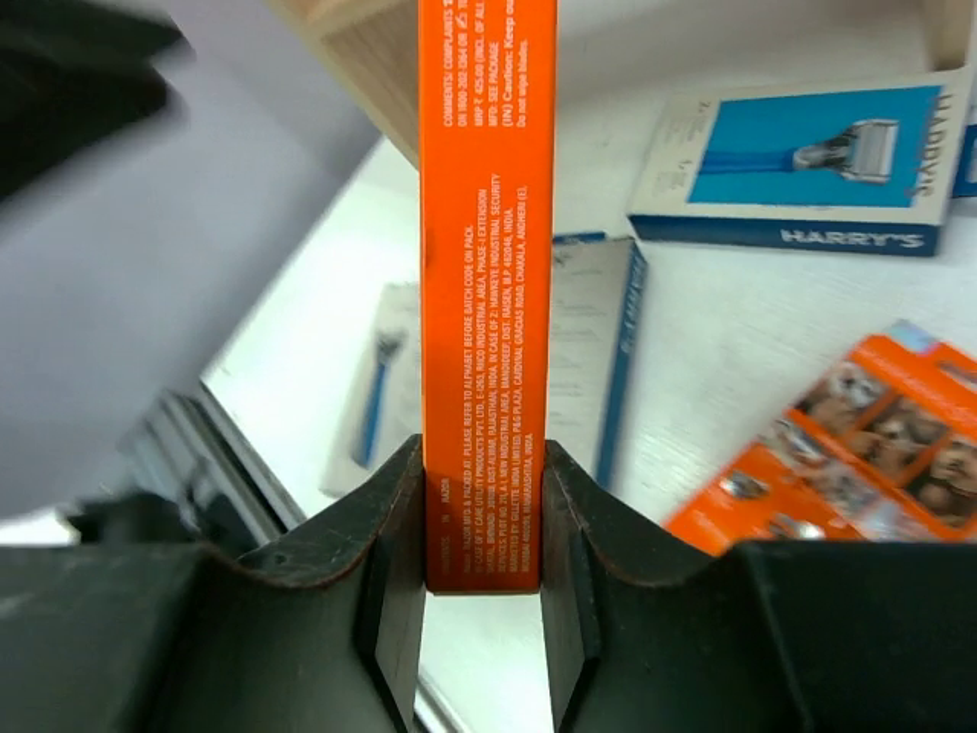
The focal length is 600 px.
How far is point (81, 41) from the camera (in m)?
0.23
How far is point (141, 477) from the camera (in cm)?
66.5
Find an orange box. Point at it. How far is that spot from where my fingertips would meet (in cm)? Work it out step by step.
Where the fingertips would meet: at (473, 440), depth ≈ 14.9 cm
Orange box: at (486, 49), depth ≈ 10.3 cm
Forward = object depth - fingertip depth = 10.3 - 14.9 = -4.6 cm
Right of the fingertips ≈ 0.3 cm
Down from the fingertips ≈ -7.3 cm
Distance = √(forward² + right² + down²) = √((-4.6)² + 0.3² + (-7.3)²) = 8.6 cm
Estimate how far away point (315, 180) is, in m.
0.71
